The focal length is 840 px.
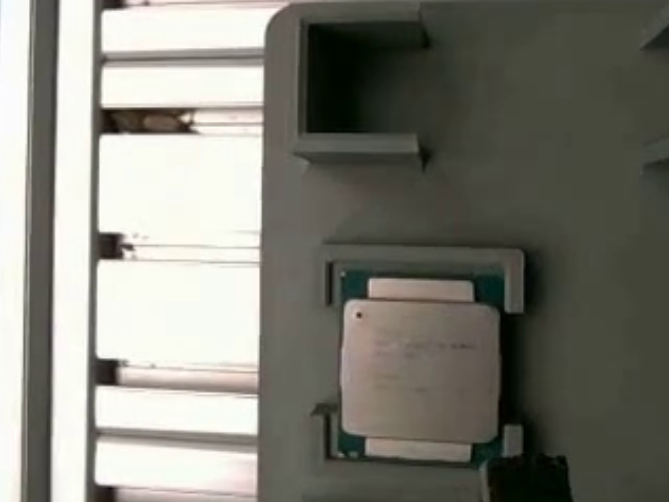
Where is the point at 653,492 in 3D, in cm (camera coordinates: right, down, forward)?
(8.3, 6.2, 22.6)

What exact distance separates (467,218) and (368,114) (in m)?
0.040

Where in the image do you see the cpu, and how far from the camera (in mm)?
[423, 368], 226 mm

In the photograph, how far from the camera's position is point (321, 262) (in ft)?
0.759

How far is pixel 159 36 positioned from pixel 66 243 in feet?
0.230

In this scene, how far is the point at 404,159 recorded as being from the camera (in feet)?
0.709

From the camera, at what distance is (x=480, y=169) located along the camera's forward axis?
0.757 feet

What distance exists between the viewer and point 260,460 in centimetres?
24.2

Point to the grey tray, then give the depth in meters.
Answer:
(640, 296), 0.226 meters

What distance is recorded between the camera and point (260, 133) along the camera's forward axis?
0.249 m

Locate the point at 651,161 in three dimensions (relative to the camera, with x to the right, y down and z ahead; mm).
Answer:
(82, -23, 218)

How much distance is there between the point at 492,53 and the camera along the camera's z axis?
23.0cm

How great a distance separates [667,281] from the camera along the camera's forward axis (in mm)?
224

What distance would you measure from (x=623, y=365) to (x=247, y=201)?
4.48 inches

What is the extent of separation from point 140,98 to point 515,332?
130 millimetres

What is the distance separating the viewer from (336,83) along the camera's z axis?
233mm
